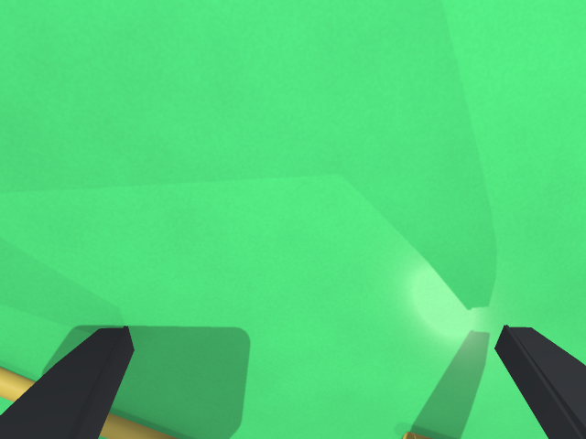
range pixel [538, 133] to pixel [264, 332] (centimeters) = 8
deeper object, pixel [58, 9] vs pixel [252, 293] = pixel [252, 293]
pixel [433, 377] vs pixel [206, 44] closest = pixel [206, 44]
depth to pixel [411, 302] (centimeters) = 10
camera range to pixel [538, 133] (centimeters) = 8
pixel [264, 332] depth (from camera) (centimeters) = 10
